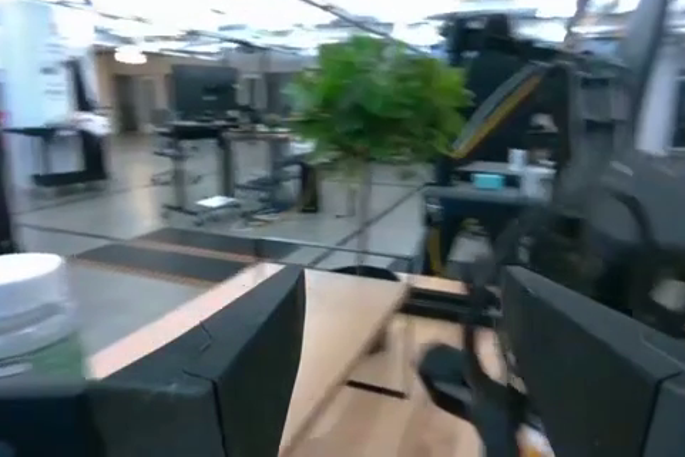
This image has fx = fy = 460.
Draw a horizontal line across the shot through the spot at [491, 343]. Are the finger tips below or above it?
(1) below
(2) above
(2) above

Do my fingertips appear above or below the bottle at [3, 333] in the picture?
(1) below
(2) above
(2) above

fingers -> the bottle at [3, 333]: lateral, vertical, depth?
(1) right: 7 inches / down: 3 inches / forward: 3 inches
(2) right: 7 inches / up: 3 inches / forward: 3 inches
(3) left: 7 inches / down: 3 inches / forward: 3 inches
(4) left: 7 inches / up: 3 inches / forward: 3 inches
(3) left: 7 inches / down: 3 inches / forward: 3 inches

